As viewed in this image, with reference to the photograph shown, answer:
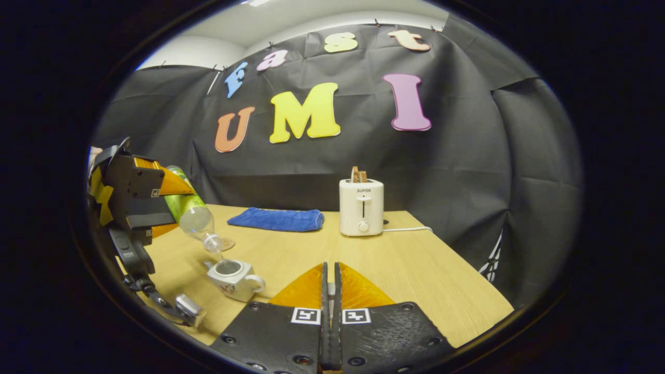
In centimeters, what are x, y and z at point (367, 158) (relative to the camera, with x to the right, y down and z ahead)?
(12.9, -14.6, 62.7)

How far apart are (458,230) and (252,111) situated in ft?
4.014

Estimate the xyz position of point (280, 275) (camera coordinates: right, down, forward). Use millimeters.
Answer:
(-101, 179, 260)

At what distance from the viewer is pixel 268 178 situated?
73.6 centimetres

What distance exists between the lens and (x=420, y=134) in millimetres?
540

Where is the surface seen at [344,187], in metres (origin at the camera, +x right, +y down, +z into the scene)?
(0.029, -0.012, 0.448)

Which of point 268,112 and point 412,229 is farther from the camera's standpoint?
point 268,112

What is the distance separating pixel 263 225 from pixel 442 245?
1.795 ft

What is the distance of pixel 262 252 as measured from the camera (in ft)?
1.143

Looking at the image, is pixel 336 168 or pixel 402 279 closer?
pixel 402 279

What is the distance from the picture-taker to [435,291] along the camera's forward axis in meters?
0.179

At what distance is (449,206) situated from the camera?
0.547m

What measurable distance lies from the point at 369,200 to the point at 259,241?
32.5 centimetres

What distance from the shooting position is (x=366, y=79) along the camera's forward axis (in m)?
0.575

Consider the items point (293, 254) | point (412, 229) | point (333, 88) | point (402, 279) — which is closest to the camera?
point (402, 279)

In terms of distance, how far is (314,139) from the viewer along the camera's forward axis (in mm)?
678

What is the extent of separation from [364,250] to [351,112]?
0.583 meters

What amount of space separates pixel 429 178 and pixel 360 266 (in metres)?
0.482

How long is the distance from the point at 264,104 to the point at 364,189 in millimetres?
768

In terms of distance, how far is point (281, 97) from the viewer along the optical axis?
2.282 ft

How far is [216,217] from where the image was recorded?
1.920 feet

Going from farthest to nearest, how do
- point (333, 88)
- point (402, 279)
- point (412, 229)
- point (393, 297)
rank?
point (333, 88) → point (412, 229) → point (402, 279) → point (393, 297)
